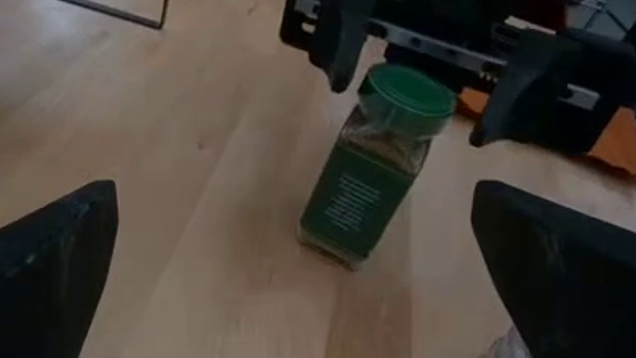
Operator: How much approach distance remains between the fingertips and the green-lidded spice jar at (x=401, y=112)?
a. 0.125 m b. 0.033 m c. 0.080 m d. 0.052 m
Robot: a
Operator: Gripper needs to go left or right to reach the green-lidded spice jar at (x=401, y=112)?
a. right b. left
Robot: a
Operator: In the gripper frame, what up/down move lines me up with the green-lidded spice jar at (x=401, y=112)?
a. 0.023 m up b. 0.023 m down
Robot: b
